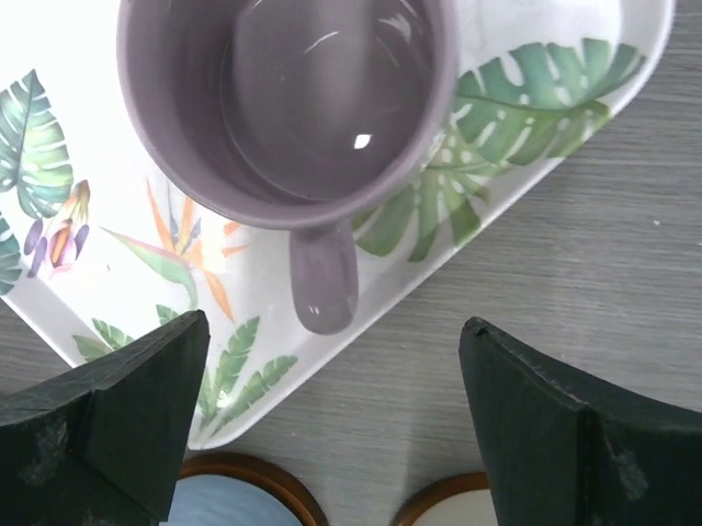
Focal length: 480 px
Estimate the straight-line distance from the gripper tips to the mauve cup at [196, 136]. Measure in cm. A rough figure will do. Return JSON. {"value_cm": 8}
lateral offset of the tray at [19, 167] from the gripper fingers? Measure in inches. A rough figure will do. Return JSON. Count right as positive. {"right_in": -6}
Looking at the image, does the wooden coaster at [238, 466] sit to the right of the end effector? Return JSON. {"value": false}
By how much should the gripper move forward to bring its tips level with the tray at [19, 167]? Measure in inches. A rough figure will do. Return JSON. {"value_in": 4}
